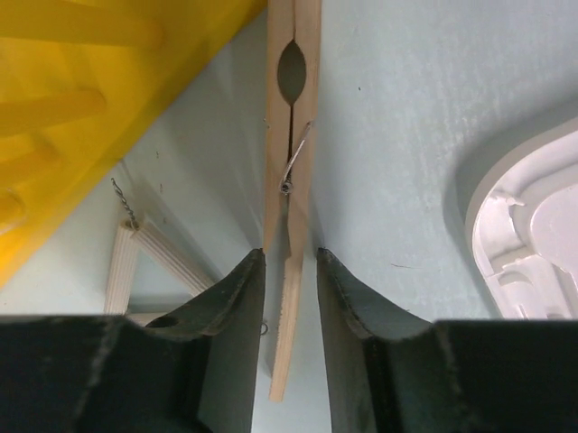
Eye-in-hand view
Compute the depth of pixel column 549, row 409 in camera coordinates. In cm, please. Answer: 2.9 centimeters.
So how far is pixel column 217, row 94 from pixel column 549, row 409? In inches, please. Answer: Looks like 5.1 inches.
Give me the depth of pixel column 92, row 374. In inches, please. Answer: The depth is 1.2 inches.
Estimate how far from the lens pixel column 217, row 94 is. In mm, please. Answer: It's about 130 millimeters away.
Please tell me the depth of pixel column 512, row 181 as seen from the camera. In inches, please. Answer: Somewhere near 4.5 inches.
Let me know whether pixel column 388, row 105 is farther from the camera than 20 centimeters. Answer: no
